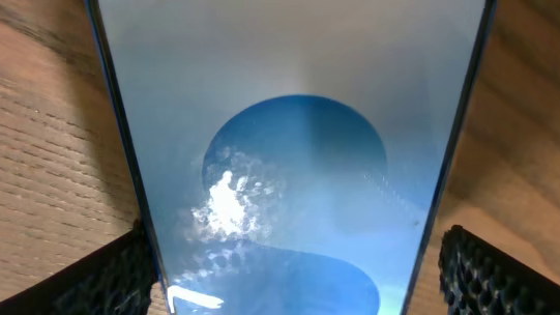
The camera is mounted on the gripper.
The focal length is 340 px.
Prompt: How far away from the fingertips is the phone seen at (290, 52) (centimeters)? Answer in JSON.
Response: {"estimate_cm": 5.6}

